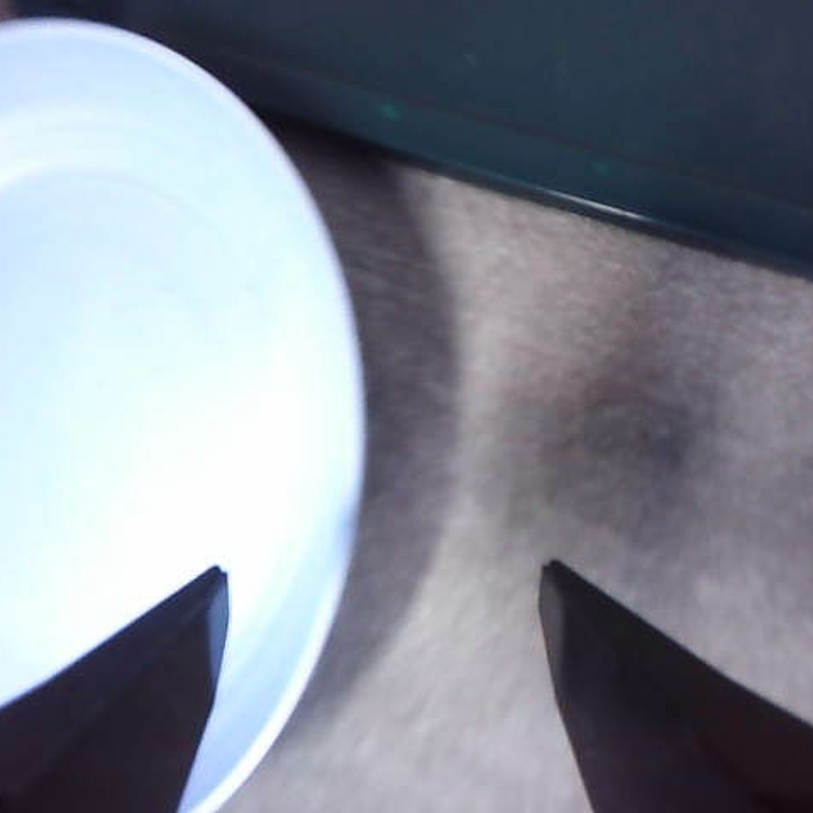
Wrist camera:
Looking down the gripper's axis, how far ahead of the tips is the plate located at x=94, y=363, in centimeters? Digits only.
8.2
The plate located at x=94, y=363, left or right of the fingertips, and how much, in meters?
left: 0.074
